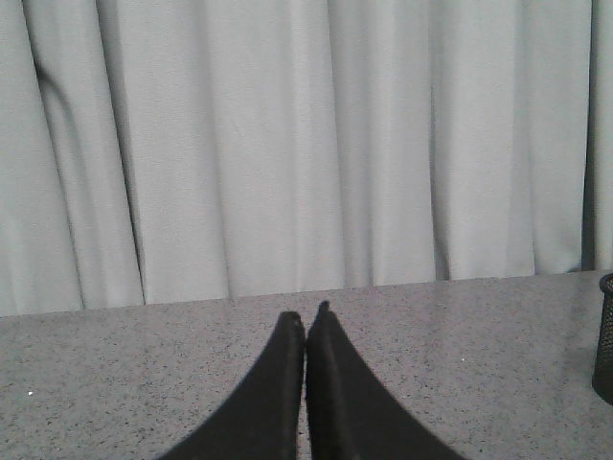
So is the spot at pixel (390,356) further from the camera than 42 inches, would you say?

nope

Say the depth of the spot at pixel (287,129). Report lengths in inches. Write numbers in words.

twenty-three inches

Distance between the spot at pixel (88,60) and the spot at pixel (465,180) please
Report lengths in inches. Write numbers in words.

nineteen inches

Please give distance of the spot at pixel (390,356) from the spot at pixel (287,129). Report lengths in inches. Write numbers in words.

eleven inches

